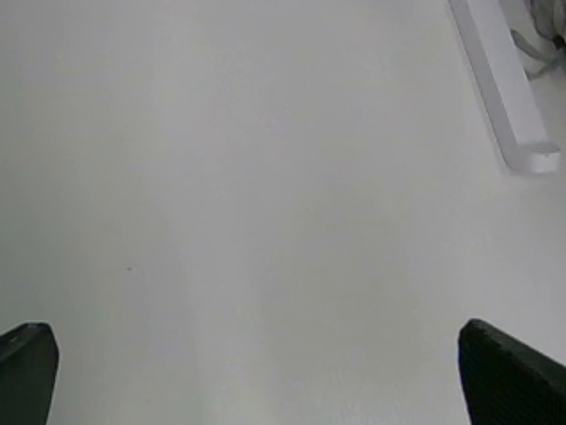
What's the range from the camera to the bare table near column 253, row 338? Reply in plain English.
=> The depth of the bare table near column 253, row 338 is 0.423 meters.
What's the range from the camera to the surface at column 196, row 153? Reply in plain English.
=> The depth of the surface at column 196, row 153 is 0.455 meters.
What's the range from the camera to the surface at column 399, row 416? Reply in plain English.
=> The depth of the surface at column 399, row 416 is 0.433 meters.
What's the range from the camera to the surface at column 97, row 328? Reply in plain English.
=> The depth of the surface at column 97, row 328 is 0.399 meters.
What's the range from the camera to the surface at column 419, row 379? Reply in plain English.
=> The depth of the surface at column 419, row 379 is 0.445 meters.
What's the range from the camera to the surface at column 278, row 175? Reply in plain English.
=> The depth of the surface at column 278, row 175 is 0.467 meters.
